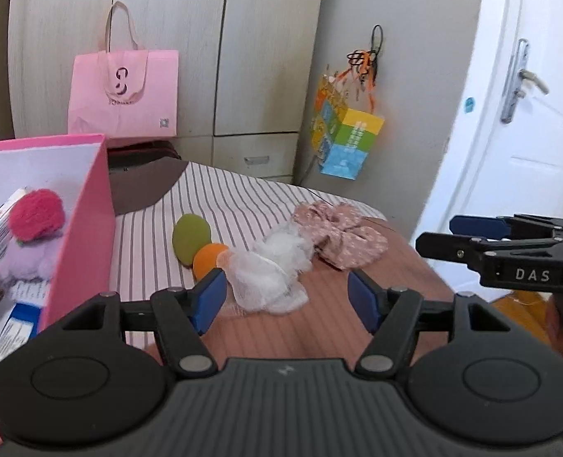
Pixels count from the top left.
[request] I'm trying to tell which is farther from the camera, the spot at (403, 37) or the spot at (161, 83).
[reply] The spot at (161, 83), it's more distant.
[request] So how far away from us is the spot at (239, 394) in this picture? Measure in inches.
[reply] Around 2.1 inches.
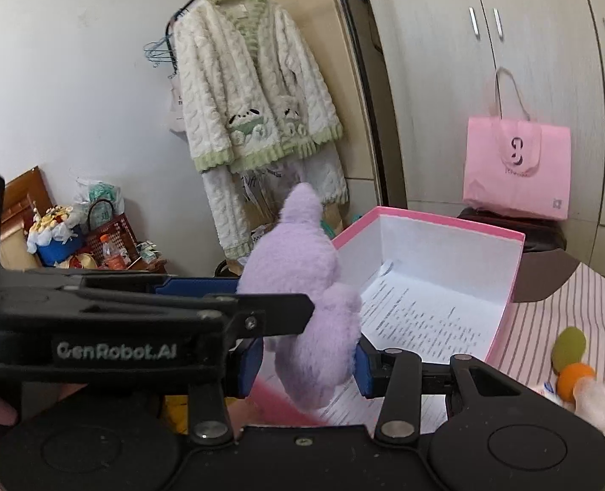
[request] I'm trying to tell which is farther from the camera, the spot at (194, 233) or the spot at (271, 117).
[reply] The spot at (194, 233), it's more distant.
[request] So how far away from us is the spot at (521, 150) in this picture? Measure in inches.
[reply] Around 26.6 inches.
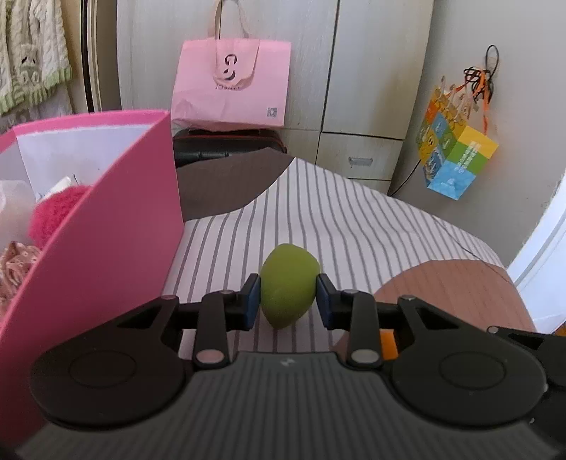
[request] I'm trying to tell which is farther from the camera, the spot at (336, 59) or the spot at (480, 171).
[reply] The spot at (336, 59), it's more distant.
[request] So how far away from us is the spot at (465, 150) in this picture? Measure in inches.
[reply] Around 18.8 inches.
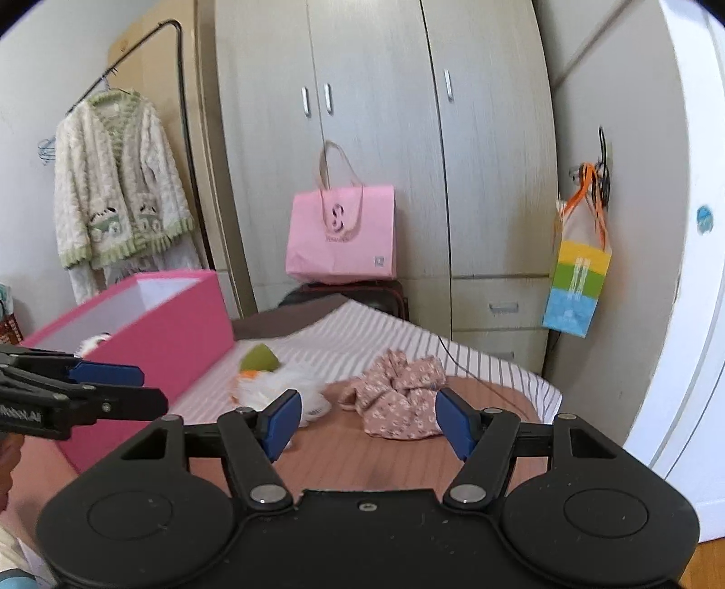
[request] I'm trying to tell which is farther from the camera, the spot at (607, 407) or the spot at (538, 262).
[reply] The spot at (538, 262), it's more distant.
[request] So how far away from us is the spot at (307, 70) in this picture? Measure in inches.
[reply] Around 32.1 inches.
